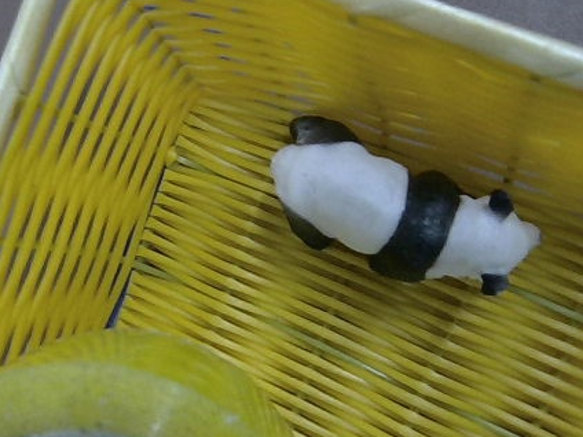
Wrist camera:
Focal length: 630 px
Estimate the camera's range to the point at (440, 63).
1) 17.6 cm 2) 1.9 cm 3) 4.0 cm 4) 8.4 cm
1
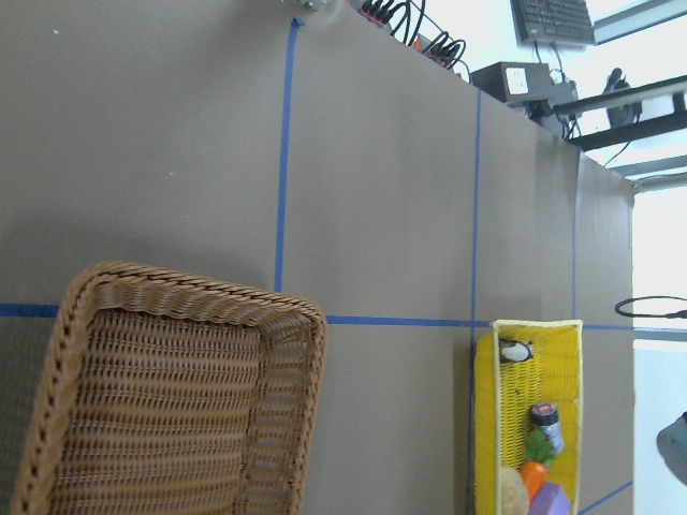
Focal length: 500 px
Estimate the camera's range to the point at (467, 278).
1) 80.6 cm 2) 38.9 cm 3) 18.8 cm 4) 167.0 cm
1
